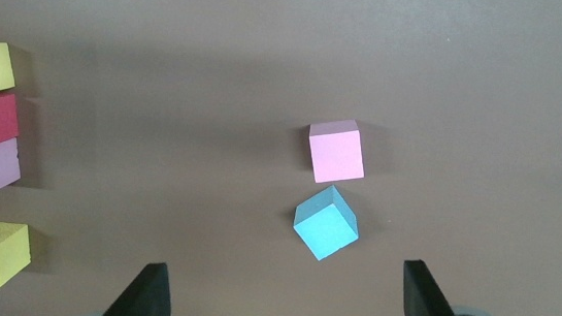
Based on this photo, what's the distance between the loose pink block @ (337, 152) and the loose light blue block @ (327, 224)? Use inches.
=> 3.9in.
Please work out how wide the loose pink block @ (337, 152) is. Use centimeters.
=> 6.1cm.
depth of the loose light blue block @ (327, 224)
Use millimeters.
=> 503mm.
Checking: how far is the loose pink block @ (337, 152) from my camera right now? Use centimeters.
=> 47.5cm.
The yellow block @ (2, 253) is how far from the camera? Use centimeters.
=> 54.1cm.
